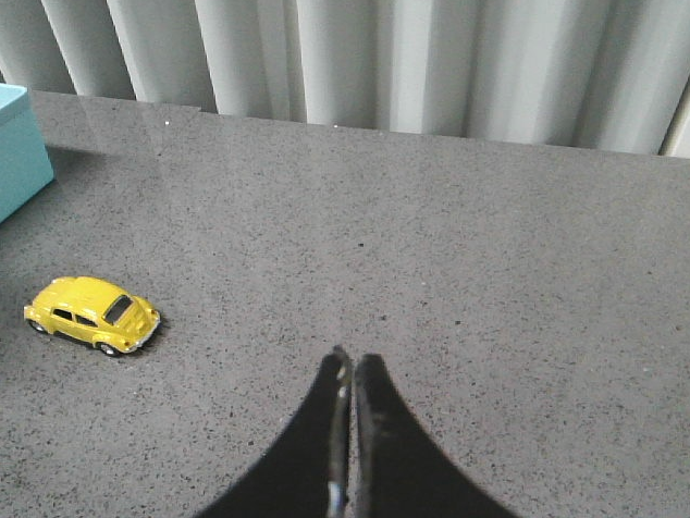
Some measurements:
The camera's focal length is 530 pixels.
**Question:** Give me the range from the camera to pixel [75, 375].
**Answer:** It's roughly 407 mm from the lens.

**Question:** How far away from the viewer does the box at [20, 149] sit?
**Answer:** 535 mm, roughly.

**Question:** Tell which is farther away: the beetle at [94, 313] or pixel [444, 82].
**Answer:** Looks like pixel [444, 82].

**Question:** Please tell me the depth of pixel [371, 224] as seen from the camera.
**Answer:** 527 mm, roughly.

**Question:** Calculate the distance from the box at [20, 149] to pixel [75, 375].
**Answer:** Best guess: 263 mm.

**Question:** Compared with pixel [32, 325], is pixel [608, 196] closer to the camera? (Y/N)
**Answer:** N.

